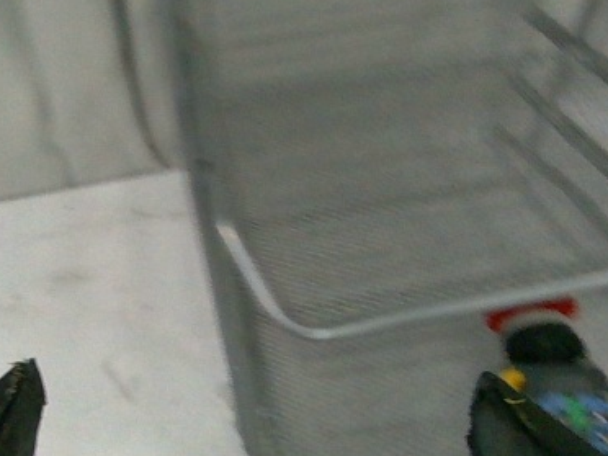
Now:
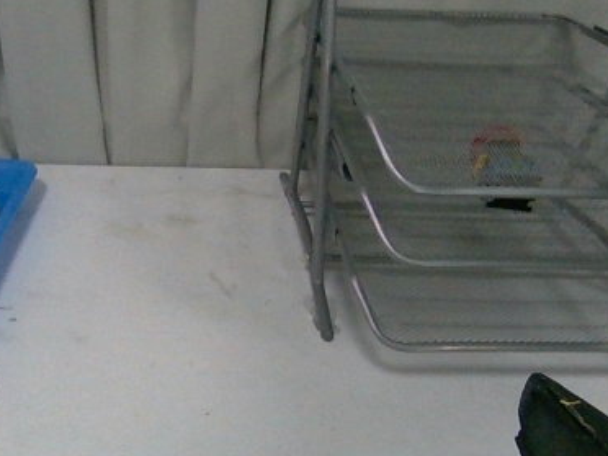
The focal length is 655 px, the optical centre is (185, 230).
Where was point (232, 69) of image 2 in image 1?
[92, 73]
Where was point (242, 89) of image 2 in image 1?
[112, 93]
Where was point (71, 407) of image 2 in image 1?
out of view
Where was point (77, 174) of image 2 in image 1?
out of view
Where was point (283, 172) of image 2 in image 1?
[192, 173]
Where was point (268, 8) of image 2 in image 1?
out of view
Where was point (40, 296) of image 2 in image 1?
out of view
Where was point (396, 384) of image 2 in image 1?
out of view
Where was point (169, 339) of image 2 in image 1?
out of view
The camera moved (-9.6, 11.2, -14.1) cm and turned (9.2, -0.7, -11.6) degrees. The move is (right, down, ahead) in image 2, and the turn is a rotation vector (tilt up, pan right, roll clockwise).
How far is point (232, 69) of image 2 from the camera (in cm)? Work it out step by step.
Match in image 1: (92, 73)
Lens distortion: small
Corrected for the turn = (92, 73) rotated by (-9.2, 0.7, 11.6) degrees = (125, 166)
Shift in x = 125 - 232 = -107 px
Pixels from centre = 125 - 185 = -60 px
Depth = (focal length · move right - pixels from centre · move ahead) / shift = (655 · (-9.6) - (-60) · (-14.1)) / (-107) = (-6288 - 846) / (-107) = -7134 / (-107) = 66.7 cm
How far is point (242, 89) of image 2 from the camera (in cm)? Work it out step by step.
Match in image 1: (112, 93)
Lens distortion: small
Corrected for the turn = (112, 93) rotated by (-9.2, 0.7, 11.6) degrees = (139, 189)
Shift in x = 139 - 242 = -103 px
Pixels from centre = 139 - 185 = -46 px
Depth = (focal length · move right - pixels from centre · move ahead) / shift = (655 · (-9.6) - (-46) · (-14.1)) / (-103) = (-6288 - 648.6) / (-103) = -6936.6 / (-103) = 67.3 cm
